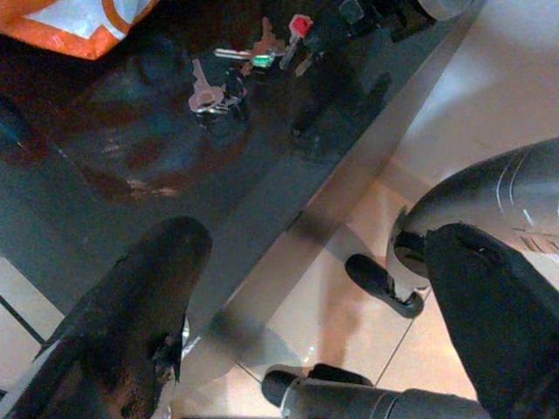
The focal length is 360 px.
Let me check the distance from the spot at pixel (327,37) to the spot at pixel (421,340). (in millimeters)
626 mm
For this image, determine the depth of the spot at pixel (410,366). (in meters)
0.692 m
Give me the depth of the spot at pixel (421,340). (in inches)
27.7 in
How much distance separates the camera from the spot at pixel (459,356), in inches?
3.2 in
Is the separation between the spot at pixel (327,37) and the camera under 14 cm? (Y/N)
N
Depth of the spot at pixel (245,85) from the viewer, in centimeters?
27.0 cm
